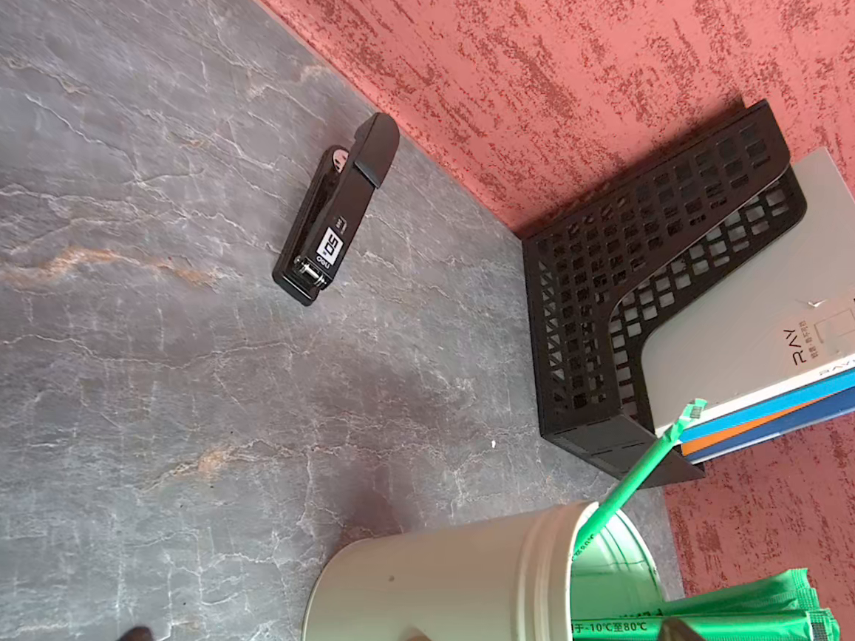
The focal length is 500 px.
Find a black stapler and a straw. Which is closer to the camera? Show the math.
Black stapler: at (354, 170), depth ≈ 34.7 cm
Straw: at (659, 453), depth ≈ 20.3 cm
Compare the depths: 20.3 < 34.7
Answer: straw
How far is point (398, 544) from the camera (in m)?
0.27
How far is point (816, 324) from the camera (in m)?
0.44
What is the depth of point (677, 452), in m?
0.58
